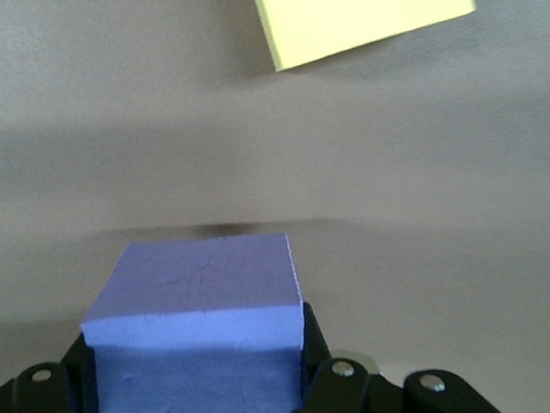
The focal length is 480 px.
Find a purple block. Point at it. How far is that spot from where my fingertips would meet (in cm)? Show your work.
Where the fingertips would meet: at (204, 323), depth ≈ 16.4 cm
Purple block: at (193, 327), depth ≈ 12.0 cm
Forward = object depth - fingertip depth = 12.0 - 16.4 = -4.4 cm
Right of the fingertips ≈ 0.0 cm
Down from the fingertips ≈ -1.5 cm
Total distance = √(forward² + right² + down²) = √((-4.4)² + 0.0² + (-1.5)²) = 4.6 cm
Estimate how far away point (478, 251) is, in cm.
21.3
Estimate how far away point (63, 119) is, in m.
0.213
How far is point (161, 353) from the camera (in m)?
0.121
